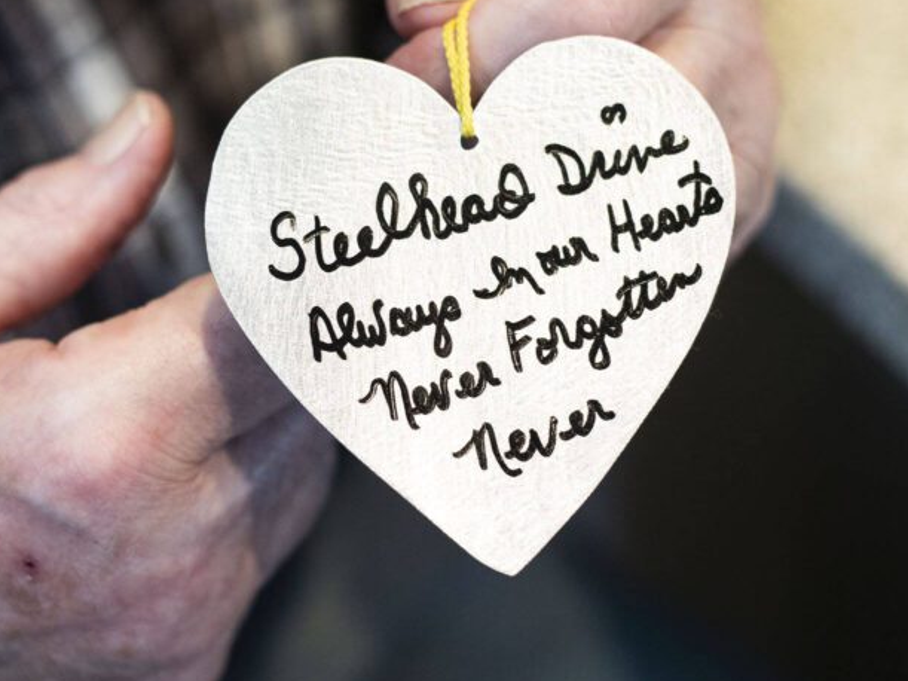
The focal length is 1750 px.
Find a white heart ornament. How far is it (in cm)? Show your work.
Position in the image: (476, 269)
Edges: (211, 256), (718, 278)
Apparent size = √((718 − 211)² + (278 − 256)²) = 507 px
Physical size ≈ 9.9 cm
Depth = focal length × physical size / apparent size = 1750 × 9.9 / 507 = 34.2 cm
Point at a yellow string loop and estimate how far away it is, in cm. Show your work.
Position in the image: (461, 69)
Edges: (461, 2), (467, 149)
Apparent size = √((467 − 461)² + (149 − 2)²) = 147 px
Physical size ≈ 2.9 cm
Depth = focal length × physical size / apparent size = 1750 × 2.9 / 147 = 34.5 cm
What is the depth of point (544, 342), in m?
0.342
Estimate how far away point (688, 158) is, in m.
0.343
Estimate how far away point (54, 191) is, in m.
0.393
